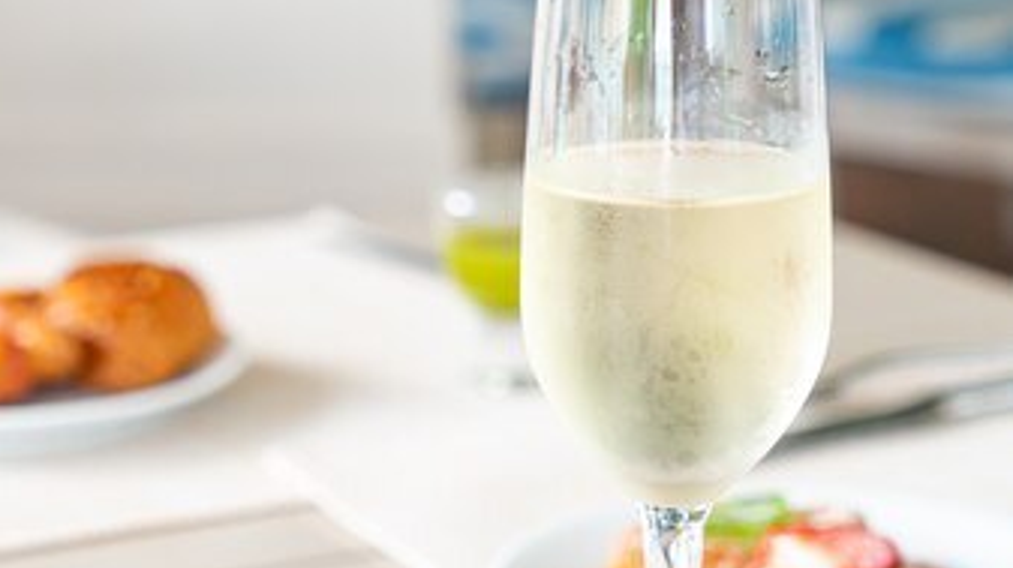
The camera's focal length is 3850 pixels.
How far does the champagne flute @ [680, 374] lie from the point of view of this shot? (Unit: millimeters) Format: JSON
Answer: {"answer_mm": 846}
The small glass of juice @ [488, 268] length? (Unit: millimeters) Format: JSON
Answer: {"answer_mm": 72}
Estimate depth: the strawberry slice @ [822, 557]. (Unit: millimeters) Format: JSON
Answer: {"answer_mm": 977}
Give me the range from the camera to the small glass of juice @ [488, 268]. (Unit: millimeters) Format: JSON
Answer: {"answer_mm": 1266}
